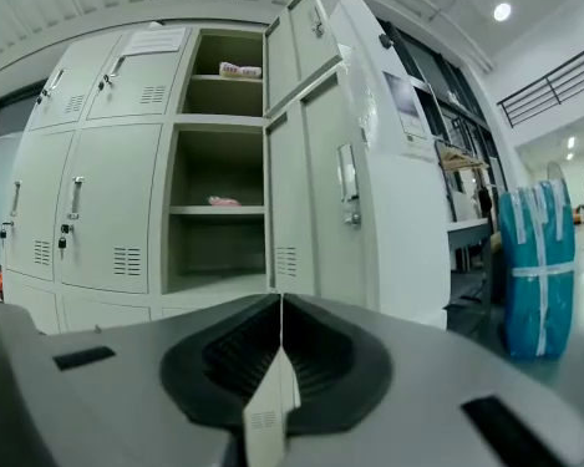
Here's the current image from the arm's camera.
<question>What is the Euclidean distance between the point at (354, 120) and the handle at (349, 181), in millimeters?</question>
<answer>They're about 102 mm apart.</answer>
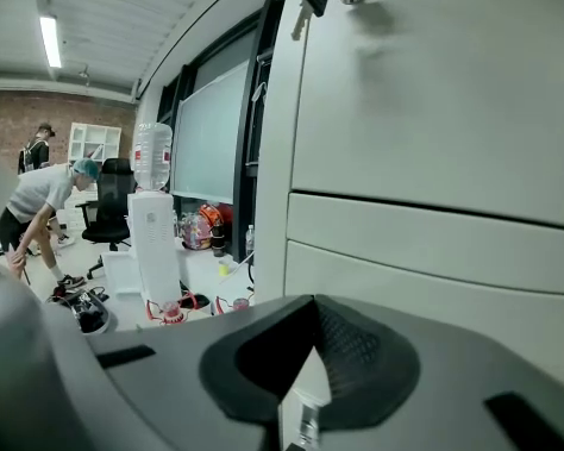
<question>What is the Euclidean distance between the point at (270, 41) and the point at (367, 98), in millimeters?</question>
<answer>They're about 1656 mm apart.</answer>
